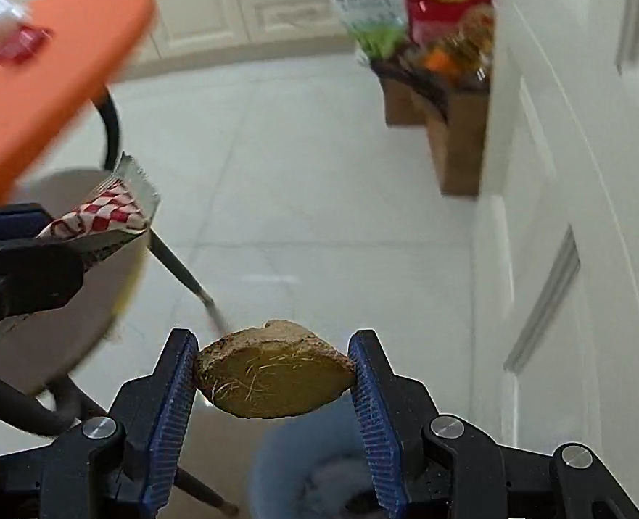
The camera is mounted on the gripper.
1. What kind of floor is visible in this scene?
The floor is covered with pale, glossy tiles.
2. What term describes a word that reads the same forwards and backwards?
Such a word is called a palindrome.
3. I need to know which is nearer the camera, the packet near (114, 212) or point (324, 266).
The packet near (114, 212).
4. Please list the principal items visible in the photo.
Gripper, brown lump, table, chair or stool, bin, cardboard boxes, checked packet, white door.
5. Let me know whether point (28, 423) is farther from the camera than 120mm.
Yes.
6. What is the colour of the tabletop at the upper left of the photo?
The tabletop is orange.
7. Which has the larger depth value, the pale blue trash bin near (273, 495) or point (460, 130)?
Point (460, 130).
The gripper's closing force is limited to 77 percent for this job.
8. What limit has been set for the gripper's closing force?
The closing force is limited to 77 percent.
